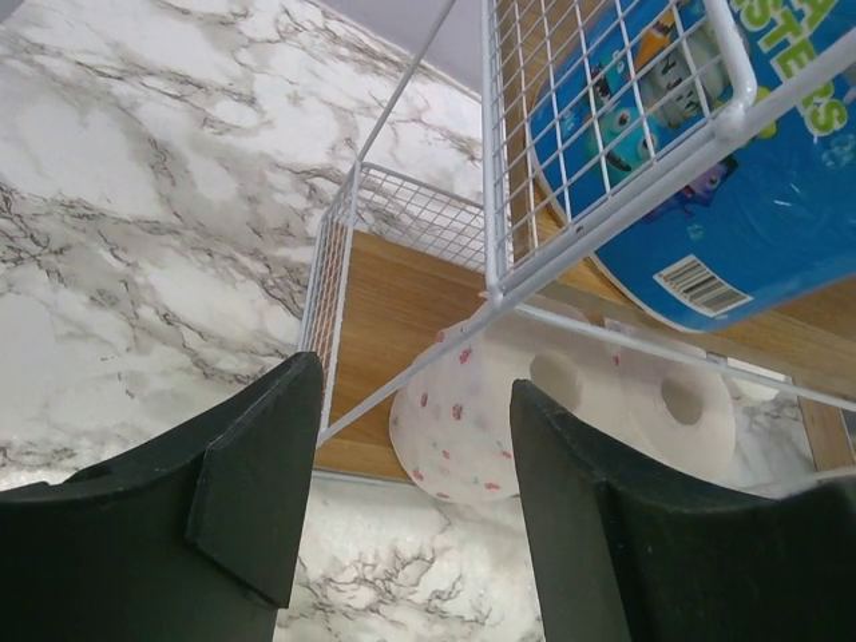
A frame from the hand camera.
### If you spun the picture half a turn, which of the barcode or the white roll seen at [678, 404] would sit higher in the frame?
the white roll

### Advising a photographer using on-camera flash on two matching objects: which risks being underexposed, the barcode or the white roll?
the white roll

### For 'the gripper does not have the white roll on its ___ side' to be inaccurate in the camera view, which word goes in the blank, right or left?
right

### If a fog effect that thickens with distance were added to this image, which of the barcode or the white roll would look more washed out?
the white roll

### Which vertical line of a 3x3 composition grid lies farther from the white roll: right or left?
left

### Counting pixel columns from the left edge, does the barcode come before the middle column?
no

